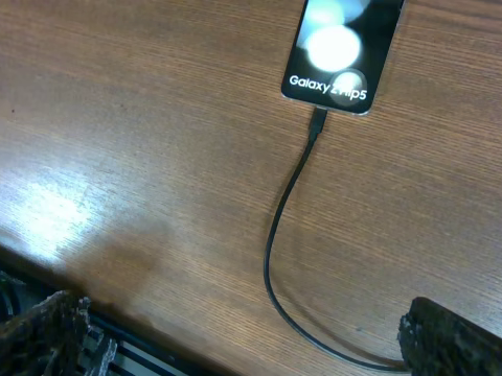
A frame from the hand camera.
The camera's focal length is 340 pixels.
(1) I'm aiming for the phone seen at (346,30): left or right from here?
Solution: right
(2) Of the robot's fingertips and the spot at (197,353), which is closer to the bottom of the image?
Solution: the spot at (197,353)
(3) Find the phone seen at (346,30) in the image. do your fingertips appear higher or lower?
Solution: lower
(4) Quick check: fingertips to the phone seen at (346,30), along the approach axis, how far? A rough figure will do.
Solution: 0.21 m
